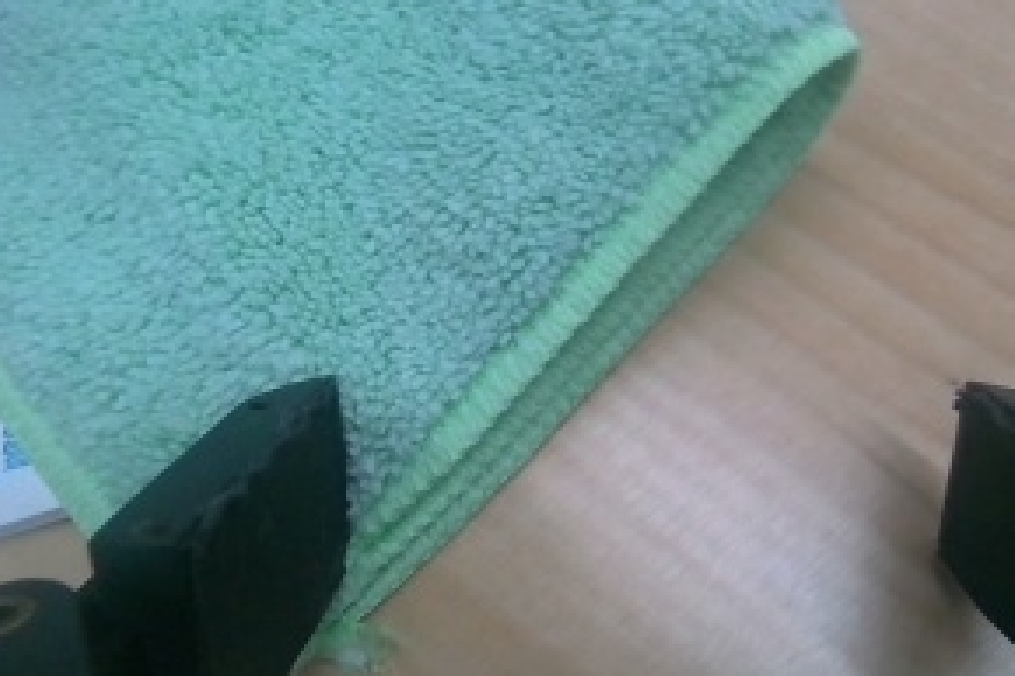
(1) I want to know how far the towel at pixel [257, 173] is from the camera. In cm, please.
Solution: 10.5 centimetres
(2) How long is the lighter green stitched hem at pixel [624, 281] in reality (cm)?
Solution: 9.0 centimetres
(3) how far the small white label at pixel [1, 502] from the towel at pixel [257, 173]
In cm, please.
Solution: 5.8 centimetres
